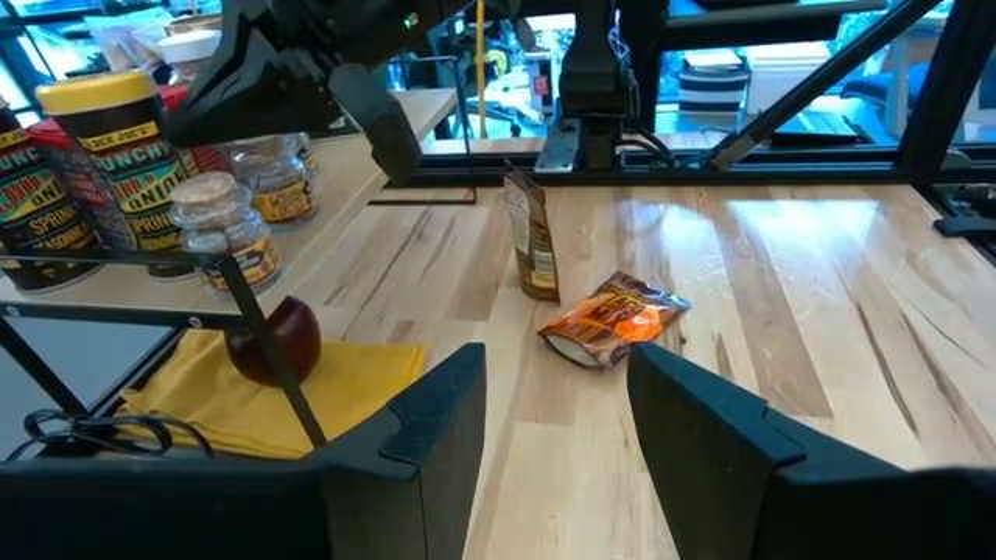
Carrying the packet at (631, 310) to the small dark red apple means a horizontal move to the left in the frame.
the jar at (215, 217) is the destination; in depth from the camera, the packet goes closer
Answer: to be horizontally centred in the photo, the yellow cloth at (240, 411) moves right.
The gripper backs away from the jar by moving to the right.
